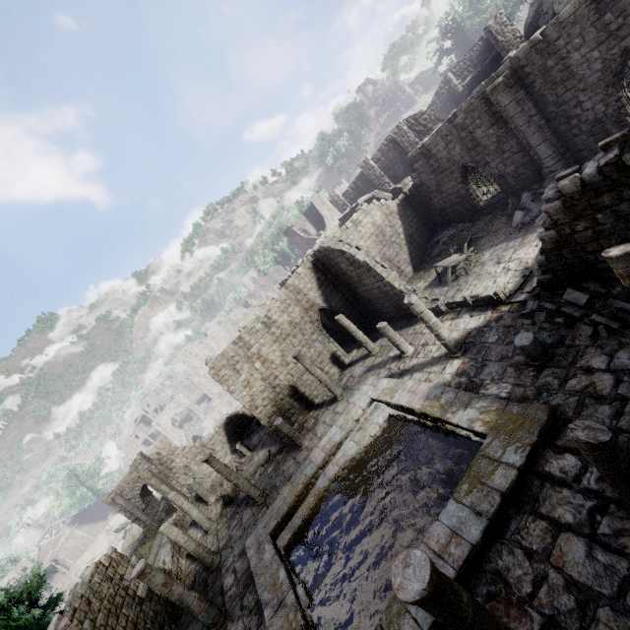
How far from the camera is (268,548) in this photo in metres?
12.9

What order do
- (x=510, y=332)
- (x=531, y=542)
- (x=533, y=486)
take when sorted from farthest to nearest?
(x=510, y=332)
(x=533, y=486)
(x=531, y=542)

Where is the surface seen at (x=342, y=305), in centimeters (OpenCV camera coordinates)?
(192, -66, 2239)

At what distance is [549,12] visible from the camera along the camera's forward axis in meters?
25.2

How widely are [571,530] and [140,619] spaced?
54.1 ft

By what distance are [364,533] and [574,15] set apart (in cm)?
2135

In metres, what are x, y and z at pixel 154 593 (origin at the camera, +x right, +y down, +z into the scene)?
(-7.61, 13.15, 14.90)

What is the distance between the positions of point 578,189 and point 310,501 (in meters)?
14.8

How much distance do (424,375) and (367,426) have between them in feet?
12.1

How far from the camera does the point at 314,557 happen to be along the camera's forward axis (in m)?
11.6

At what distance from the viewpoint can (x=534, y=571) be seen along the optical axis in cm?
632

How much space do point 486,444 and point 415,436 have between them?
3516mm

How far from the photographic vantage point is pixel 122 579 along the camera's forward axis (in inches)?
562

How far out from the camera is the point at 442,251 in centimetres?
2255

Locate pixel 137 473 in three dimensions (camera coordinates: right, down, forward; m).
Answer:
(-14.26, 12.76, 25.28)

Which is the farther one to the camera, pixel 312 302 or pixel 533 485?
pixel 312 302

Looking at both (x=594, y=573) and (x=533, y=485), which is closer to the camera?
(x=594, y=573)

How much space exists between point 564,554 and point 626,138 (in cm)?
922

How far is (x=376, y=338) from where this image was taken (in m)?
21.3

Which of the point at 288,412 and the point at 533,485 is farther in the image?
the point at 288,412

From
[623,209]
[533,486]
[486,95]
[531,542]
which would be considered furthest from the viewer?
[486,95]

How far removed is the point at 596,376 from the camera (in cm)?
831

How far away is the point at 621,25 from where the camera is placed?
39.5 ft
